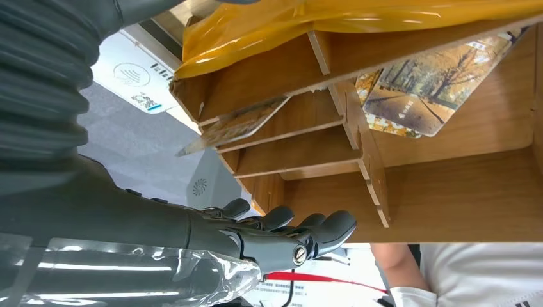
proximity winner pixel column 502, row 98 vs pixel column 210, row 182:
pixel column 502, row 98
estimated 3D distance, pixel column 502, row 98 to pixel column 388, row 50:
9.6 cm
lens-to-pixel column 511, row 14 distance:
10.6 cm
